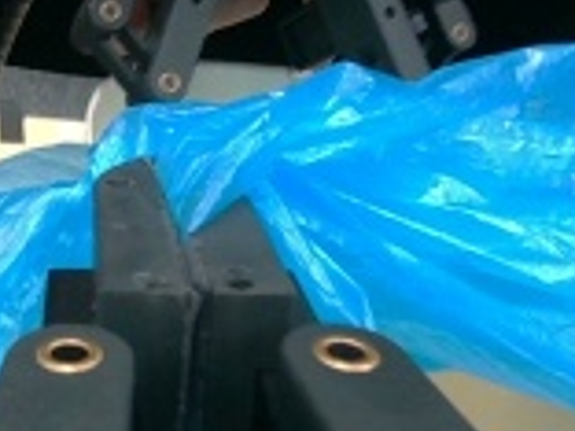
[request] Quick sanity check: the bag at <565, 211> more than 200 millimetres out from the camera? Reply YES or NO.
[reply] NO.
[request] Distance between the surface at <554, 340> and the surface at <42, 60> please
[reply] Roughly 1493 millimetres.
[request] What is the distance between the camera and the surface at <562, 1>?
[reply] Roughly 1751 millimetres.
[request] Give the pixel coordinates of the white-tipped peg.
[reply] I don't see the white-tipped peg anywhere in the frame.
